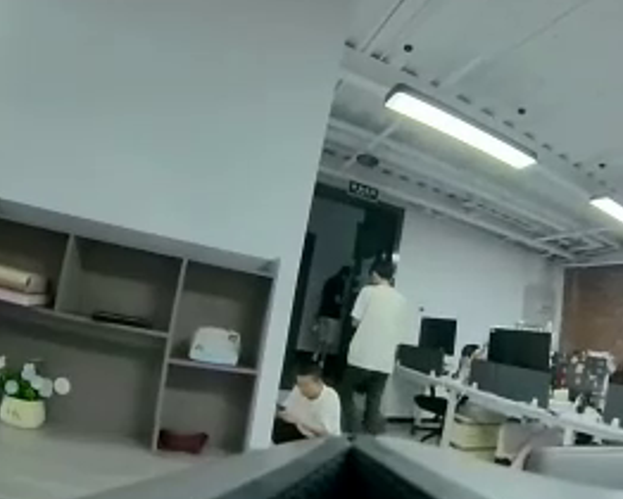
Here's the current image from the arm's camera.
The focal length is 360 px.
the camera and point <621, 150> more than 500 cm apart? no
